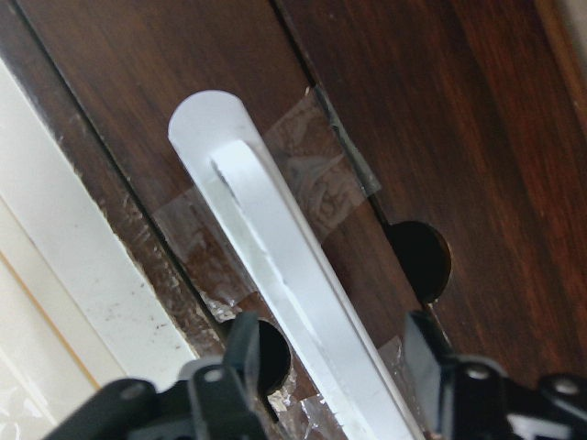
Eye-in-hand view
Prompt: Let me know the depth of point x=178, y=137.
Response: About 0.154 m

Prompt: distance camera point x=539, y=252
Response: About 0.191 m

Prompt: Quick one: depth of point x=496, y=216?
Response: About 0.184 m

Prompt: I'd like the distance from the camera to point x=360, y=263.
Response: About 0.177 m

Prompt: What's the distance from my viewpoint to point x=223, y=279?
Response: About 0.169 m

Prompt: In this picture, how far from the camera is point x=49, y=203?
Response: About 0.156 m

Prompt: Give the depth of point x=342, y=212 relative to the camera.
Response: About 0.173 m

